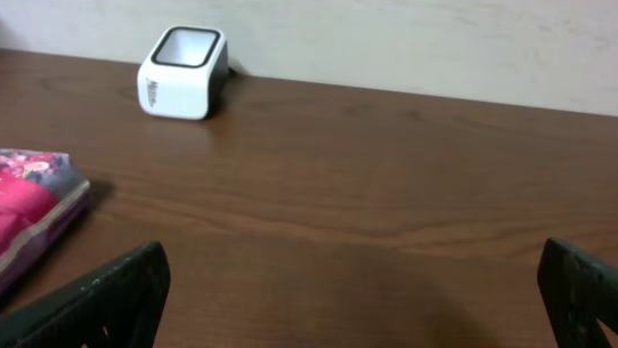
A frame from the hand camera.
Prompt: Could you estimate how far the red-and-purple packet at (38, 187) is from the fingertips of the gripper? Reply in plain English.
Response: Distance from the fingertips to the red-and-purple packet at (38, 187): 283 millimeters.

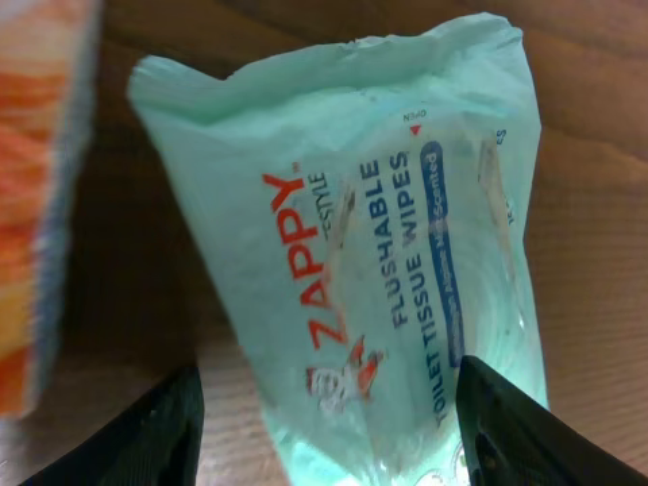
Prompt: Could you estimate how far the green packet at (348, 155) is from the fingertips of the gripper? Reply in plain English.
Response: Distance from the fingertips to the green packet at (348, 155): 53 millimeters.

